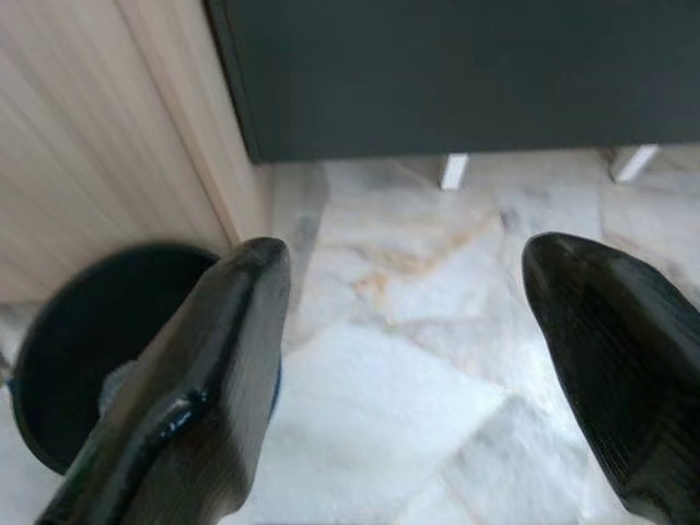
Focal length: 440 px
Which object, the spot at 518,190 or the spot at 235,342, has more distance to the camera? The spot at 518,190.
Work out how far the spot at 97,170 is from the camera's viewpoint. About 48.0 cm.
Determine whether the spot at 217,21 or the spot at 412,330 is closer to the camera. The spot at 217,21.
